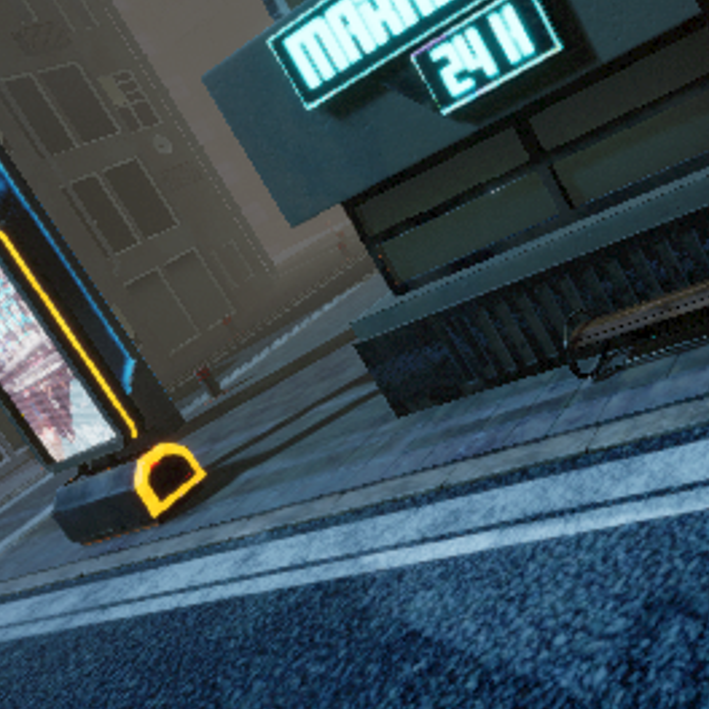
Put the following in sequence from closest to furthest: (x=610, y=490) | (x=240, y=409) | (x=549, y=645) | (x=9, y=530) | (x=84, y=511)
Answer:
1. (x=549, y=645)
2. (x=610, y=490)
3. (x=84, y=511)
4. (x=240, y=409)
5. (x=9, y=530)

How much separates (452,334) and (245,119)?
101 inches

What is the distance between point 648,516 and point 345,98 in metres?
4.20

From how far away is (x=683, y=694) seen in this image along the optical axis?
3.12 meters

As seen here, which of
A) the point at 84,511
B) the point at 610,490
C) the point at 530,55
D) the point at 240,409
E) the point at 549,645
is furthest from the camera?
the point at 240,409

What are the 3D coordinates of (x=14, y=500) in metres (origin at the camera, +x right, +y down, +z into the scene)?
(-5.81, 2.48, 17.69)

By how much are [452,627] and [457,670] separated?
368 millimetres

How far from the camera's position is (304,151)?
740cm

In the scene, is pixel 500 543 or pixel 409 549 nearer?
pixel 500 543

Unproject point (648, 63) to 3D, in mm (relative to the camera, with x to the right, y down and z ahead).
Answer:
(2087, -2083, 5649)

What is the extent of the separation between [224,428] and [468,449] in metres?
6.65

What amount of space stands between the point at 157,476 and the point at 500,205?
4.84m

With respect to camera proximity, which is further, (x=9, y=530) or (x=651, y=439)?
(x=9, y=530)

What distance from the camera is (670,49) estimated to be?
5.51 meters

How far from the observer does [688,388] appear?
5.15 m

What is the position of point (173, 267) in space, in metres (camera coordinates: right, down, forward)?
(-4.84, -2.66, 26.10)

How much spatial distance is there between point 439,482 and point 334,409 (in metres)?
3.77

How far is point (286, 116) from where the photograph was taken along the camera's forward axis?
24.0ft

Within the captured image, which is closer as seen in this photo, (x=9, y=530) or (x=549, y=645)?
(x=549, y=645)

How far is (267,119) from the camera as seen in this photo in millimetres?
7457

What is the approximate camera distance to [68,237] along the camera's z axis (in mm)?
24788

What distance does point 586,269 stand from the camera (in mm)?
6313

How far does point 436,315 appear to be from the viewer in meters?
7.39
